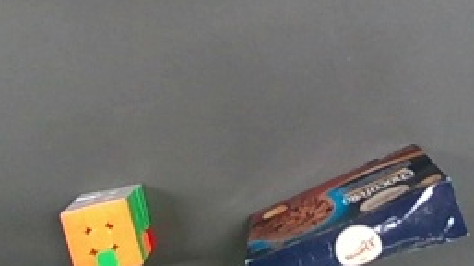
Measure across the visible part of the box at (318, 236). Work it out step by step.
True size ~ 15.4 cm
Opposite edges: (247, 265), (451, 185)
Apparent size = sqrt((451 - 247)**2 + (265 - 185)**2) = 219 px
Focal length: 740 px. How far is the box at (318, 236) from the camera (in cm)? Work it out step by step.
Depth = focal length * true size / apparent size = 740 * 15.4 / 219 = 52.0 cm
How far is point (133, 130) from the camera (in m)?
0.624
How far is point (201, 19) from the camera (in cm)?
61.9
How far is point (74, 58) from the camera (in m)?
0.622
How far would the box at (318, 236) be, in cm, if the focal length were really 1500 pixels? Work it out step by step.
Depth = focal length * true size / apparent size = 1500 * 15.4 / 219 = 105.5 cm
